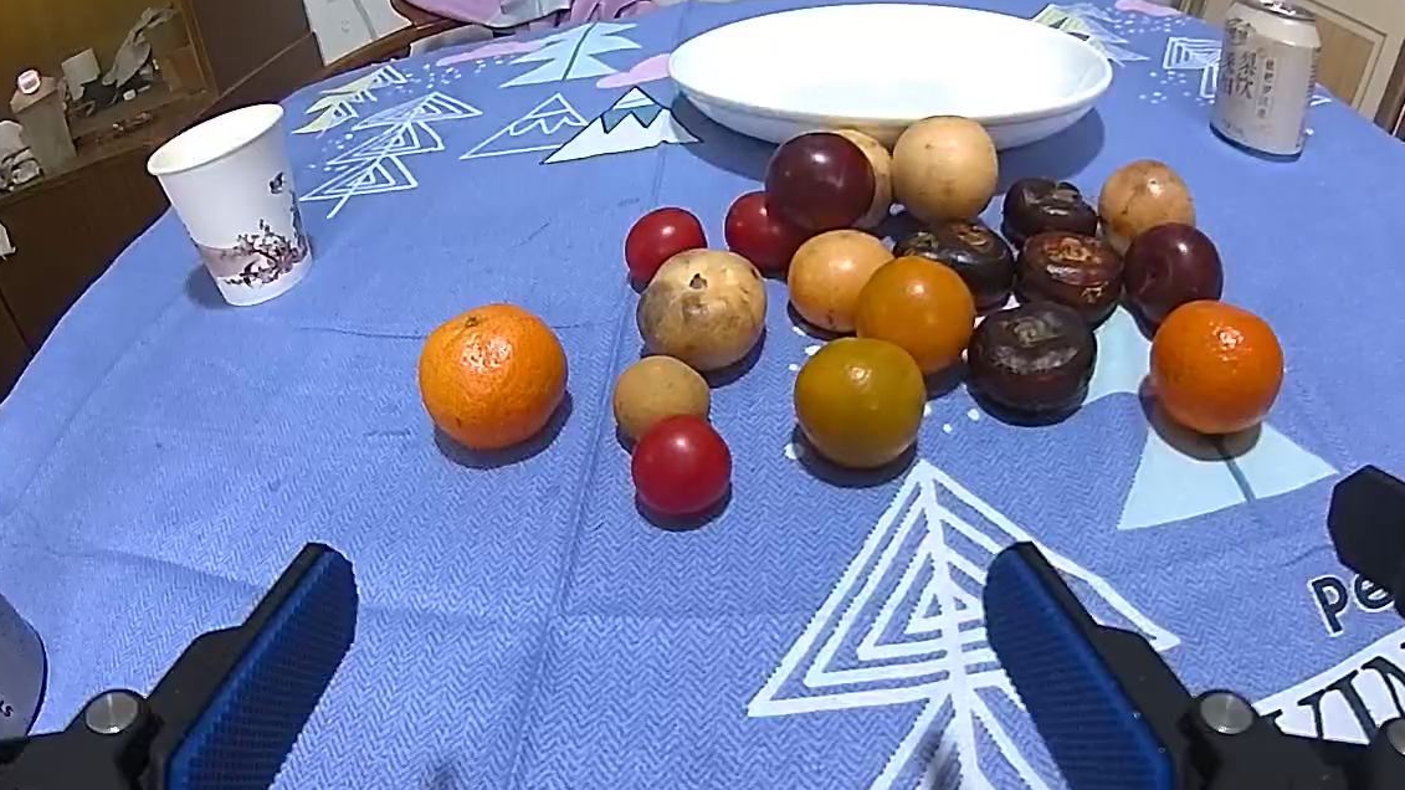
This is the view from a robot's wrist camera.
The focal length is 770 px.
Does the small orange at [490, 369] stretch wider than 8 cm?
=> No
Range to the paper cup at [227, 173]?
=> 29.9 cm
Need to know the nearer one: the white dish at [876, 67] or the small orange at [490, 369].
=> The small orange
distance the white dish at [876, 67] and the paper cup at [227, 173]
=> 39.0 cm
